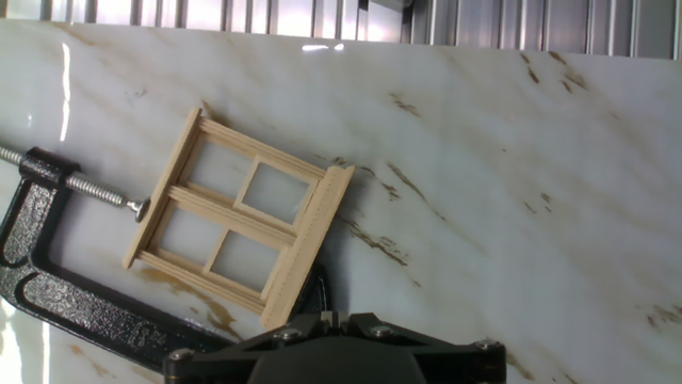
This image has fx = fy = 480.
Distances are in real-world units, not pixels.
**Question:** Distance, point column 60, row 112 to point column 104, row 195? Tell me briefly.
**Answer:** approx 3.5 in

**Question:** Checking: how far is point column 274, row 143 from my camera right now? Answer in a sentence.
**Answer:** Point column 274, row 143 sits about 16.8 in away.

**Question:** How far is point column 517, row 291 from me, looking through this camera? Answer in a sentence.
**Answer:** I'd estimate 16.7 in.

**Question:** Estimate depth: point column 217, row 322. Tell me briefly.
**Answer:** Somewhere near 16.7 in.

